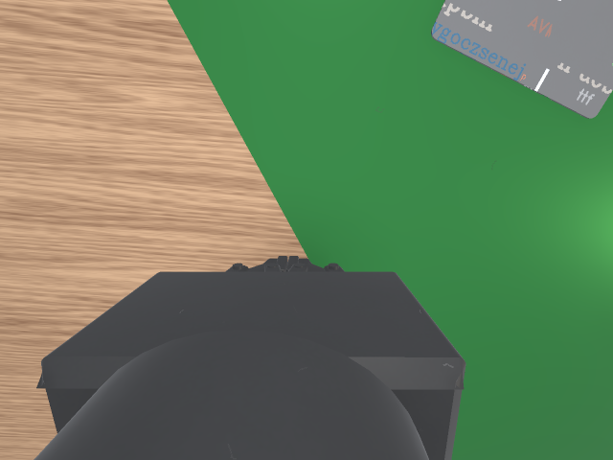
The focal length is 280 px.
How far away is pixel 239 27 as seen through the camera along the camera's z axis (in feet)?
0.388

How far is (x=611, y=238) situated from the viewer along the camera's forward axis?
0.144 meters

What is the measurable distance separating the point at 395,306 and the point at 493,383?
0.149 meters

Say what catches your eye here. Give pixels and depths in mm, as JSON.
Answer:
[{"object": "card", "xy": [538, 45], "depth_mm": 121}]

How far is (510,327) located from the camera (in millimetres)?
156

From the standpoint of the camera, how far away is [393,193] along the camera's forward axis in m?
0.136

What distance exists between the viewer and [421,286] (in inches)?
5.85

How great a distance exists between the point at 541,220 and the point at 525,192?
1.8 centimetres

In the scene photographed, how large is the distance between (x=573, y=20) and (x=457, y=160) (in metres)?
0.071

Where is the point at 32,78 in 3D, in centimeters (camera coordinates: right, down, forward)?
(-11.8, -6.5, 12.2)

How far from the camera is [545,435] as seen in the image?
0.175 meters

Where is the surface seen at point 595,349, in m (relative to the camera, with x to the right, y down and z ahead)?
(0.163, 0.067, 0.160)

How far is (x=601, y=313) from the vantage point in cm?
15.5

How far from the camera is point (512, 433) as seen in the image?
0.174 m
